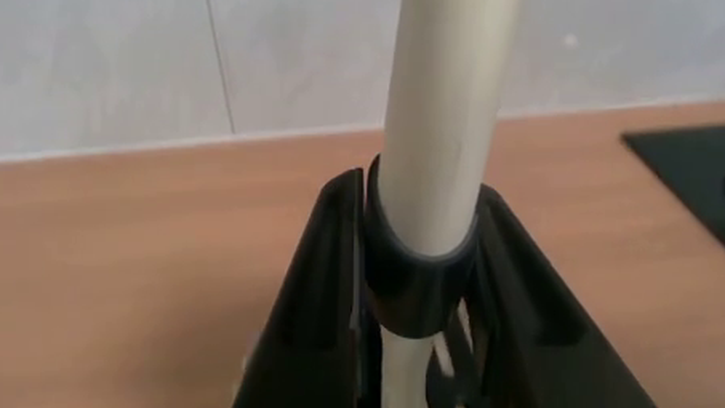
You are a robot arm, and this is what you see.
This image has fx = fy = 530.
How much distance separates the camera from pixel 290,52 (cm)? 58 centimetres
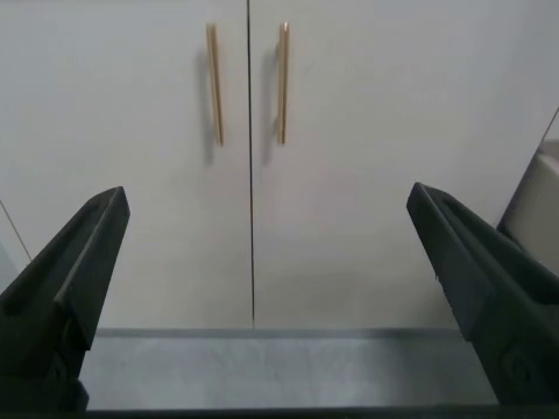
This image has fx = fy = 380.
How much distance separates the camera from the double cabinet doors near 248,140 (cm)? 50 centimetres
